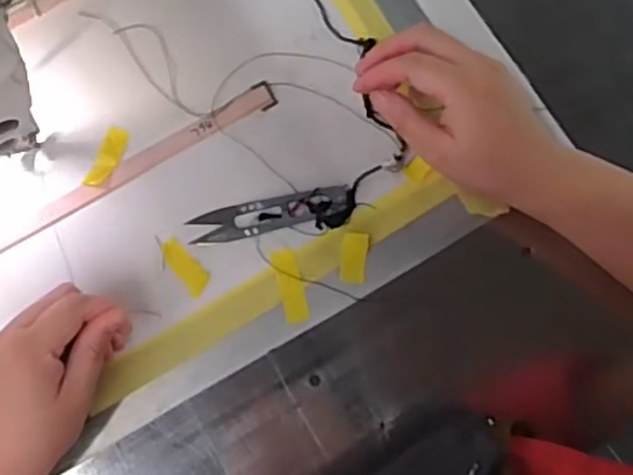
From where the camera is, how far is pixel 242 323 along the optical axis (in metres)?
0.448

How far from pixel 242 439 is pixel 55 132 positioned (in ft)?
0.768

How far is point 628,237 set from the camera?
45.1cm

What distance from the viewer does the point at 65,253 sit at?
433 millimetres

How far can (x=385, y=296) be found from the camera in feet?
1.498

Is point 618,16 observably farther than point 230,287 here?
Yes

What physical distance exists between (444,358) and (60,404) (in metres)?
0.238

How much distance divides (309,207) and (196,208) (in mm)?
74

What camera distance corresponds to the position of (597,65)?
49.1 centimetres

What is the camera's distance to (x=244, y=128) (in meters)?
0.467

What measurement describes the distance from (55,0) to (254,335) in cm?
26.5

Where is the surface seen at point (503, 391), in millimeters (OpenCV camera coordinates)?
(148, 123, 577)

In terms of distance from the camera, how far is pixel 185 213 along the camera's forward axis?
1.504 feet

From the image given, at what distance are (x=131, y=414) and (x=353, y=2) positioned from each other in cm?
30.8

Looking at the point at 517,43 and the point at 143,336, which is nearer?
the point at 143,336

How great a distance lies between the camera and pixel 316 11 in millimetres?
482

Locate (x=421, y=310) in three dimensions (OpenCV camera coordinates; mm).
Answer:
(67, 47, 462)

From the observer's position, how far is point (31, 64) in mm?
461

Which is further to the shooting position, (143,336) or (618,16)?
(618,16)

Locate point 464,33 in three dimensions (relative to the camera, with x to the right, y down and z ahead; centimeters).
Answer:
(9.9, -13.8, 47.9)
